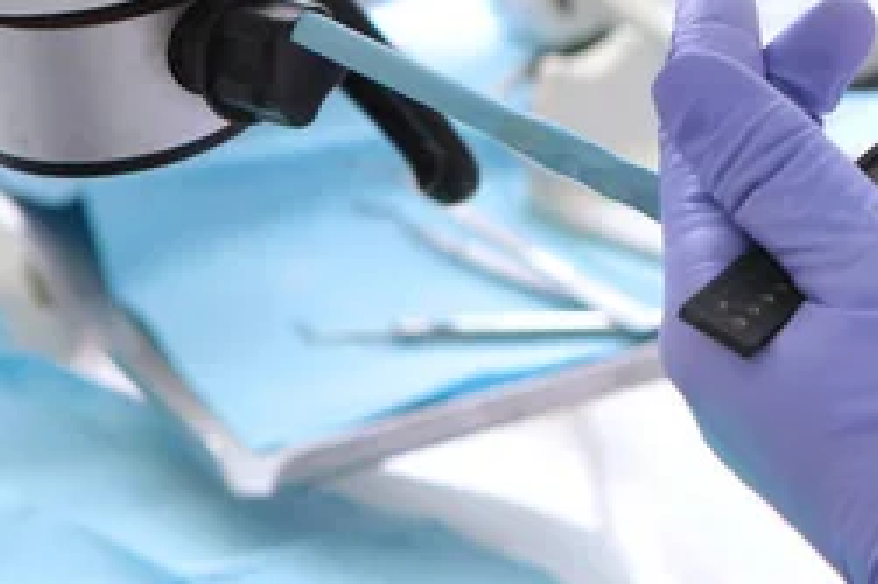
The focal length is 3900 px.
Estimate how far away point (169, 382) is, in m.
1.096
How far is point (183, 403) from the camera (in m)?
1.082
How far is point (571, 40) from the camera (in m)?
1.254
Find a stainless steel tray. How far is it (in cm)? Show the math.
Pixel: (313, 456)
Endpoints: (54, 302), (648, 379)
Size in pixels = sqrt((648 - 54)^2 + (379 - 302)^2) = 599 px
Physical size: about 16.8 cm
Depth = focal length * physical size / size in pixels = 3900 * 16.8 / 599 = 109.4 cm
